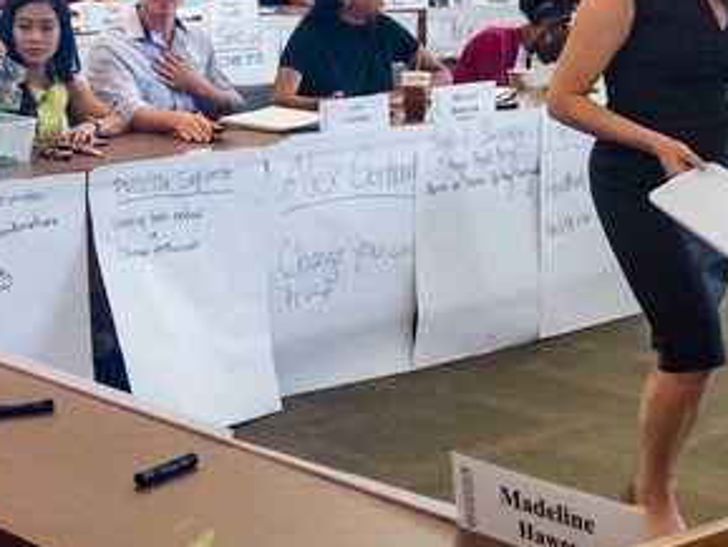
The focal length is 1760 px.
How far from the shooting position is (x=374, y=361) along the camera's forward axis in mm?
4891

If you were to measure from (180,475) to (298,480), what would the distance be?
0.14 meters

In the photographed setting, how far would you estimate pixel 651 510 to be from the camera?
3.45 meters

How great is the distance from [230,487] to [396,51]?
10.9 feet

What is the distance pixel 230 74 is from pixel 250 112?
1.47 meters

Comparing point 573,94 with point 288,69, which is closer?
point 573,94

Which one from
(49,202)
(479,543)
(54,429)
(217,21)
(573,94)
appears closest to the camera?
(479,543)

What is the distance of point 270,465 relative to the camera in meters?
2.21

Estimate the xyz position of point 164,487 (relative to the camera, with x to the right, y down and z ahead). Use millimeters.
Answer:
(-238, 257, 2111)

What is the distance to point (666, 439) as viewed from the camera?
11.2 ft

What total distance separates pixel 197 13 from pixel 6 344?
2.66 metres

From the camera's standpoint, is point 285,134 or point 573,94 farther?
point 285,134

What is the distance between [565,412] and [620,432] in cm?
20

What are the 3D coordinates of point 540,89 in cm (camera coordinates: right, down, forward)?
(54, -57, 549)

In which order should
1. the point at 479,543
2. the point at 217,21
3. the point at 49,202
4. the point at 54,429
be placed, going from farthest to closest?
the point at 217,21 → the point at 49,202 → the point at 54,429 → the point at 479,543

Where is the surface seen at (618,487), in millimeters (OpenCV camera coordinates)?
(574, 485, 4103)

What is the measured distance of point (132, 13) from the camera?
492cm

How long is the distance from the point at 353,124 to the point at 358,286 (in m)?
0.45

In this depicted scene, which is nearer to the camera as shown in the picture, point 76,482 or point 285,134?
point 76,482

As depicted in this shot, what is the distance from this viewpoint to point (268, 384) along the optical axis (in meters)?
4.52

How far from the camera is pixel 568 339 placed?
17.7ft

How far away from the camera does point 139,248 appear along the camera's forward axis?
4.19 m

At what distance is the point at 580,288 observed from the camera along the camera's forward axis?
546 centimetres
